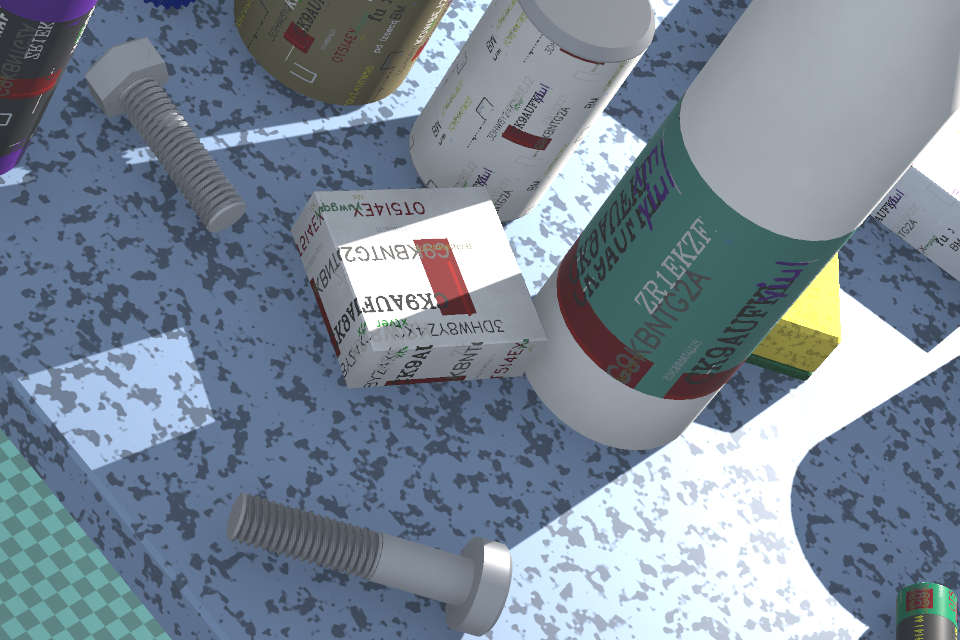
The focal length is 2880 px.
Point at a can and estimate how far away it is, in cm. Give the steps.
Position in the image: (526, 95)
Endpoints: (464, 44), (590, 128)
Apparent size = sqrt((590 - 464)**2 + (128 - 44)**2) = 151 px
Real size ~ 6.5 cm
Depth = focal length * real size / apparent size = 2880 * 6.5 / 151 = 124.0 cm
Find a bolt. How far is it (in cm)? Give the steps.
Position in the image: (163, 128)
Endpoints: (108, 50), (231, 224)
Apparent size = sqrt((231 - 108)**2 + (224 - 50)**2) = 213 px
Real size ~ 9.0 cm
Depth = focal length * real size / apparent size = 2880 * 9.0 / 213 = 121.7 cm
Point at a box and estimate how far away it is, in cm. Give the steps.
Position in the image: (417, 285)
Endpoints: (313, 291), (522, 276)
Apparent size = sqrt((522 - 313)**2 + (291 - 276)**2) = 210 px
Real size ~ 9.0 cm
Depth = focal length * real size / apparent size = 2880 * 9.0 / 210 = 123.4 cm
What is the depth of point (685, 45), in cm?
140.7
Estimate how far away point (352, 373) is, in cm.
118.9
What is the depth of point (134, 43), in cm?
121.3
